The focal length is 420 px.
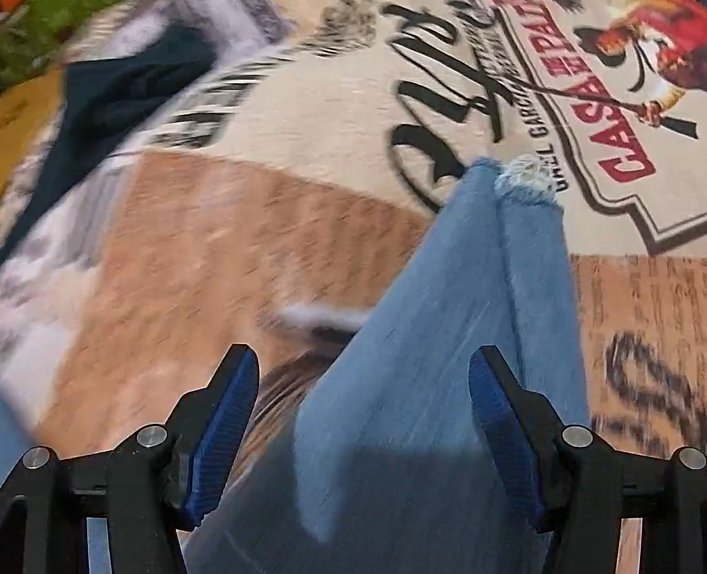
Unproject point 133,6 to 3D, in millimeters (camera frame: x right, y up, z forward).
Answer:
(-357, 436, 483)

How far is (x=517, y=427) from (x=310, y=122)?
0.581 ft

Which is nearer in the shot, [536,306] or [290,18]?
[536,306]

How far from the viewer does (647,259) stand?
0.177m

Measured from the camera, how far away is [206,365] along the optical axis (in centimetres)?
16.8

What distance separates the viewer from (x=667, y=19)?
0.225 meters

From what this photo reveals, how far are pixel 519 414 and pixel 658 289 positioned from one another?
146 millimetres

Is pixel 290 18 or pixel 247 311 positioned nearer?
pixel 247 311

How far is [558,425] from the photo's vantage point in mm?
80

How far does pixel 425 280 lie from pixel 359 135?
9.1cm

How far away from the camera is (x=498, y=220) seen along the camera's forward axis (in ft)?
0.598

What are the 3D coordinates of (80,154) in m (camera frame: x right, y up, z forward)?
(-0.163, 0.075, 0.201)

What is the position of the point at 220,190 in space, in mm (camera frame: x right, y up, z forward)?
(-64, 46, 191)

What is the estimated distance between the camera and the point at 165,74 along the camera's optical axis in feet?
0.979

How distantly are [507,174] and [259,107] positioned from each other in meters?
0.136

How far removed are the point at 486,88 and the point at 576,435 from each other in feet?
0.730

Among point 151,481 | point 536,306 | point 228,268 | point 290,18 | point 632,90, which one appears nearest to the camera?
point 151,481

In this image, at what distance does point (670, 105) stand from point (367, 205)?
0.233m

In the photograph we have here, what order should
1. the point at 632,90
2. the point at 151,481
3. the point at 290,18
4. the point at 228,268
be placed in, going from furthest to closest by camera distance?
the point at 290,18
the point at 632,90
the point at 228,268
the point at 151,481

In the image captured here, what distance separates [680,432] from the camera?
0.131 meters

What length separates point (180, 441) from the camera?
0.250 ft

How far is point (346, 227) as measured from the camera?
19.0 cm
